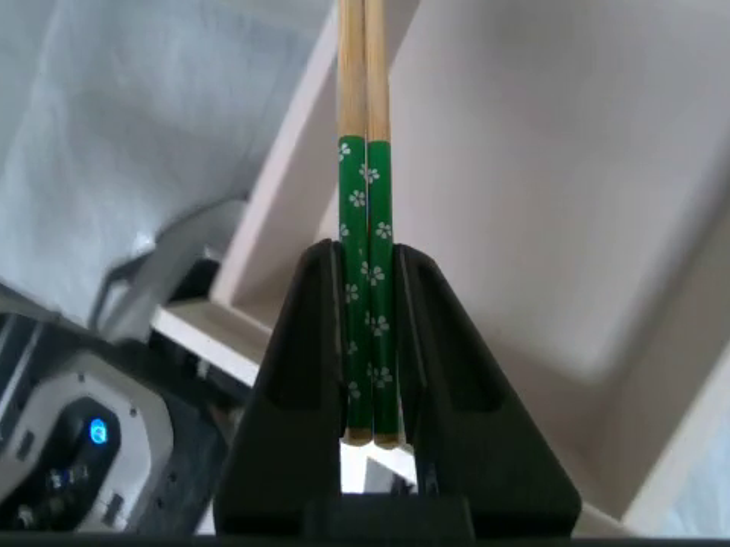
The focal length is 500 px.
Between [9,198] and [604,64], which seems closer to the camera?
[604,64]

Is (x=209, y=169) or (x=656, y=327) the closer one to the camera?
(x=656, y=327)

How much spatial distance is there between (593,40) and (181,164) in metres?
0.762

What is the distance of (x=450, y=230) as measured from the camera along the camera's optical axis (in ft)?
1.626

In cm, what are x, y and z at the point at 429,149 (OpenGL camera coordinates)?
(6.3, 12.2, -49.5)

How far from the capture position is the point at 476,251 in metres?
0.493

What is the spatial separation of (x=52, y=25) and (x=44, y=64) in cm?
8.3

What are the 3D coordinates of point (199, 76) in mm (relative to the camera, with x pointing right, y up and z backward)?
(-316, 378, -926)

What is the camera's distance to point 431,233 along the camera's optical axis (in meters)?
0.499

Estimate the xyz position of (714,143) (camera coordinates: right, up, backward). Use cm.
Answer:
(30.0, 11.2, -44.7)

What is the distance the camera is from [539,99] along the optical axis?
0.473m

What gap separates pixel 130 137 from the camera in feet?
3.243

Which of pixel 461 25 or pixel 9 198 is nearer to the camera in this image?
pixel 461 25

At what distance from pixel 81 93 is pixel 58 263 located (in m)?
0.380

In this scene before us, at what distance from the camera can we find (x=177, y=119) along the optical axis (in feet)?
3.123

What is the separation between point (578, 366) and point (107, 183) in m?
0.963

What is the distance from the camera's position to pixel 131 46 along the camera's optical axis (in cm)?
95.9

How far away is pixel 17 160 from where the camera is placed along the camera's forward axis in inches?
42.44

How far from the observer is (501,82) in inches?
18.78

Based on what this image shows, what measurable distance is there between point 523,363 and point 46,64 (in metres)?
1.122

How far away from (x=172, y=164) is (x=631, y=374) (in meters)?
0.862
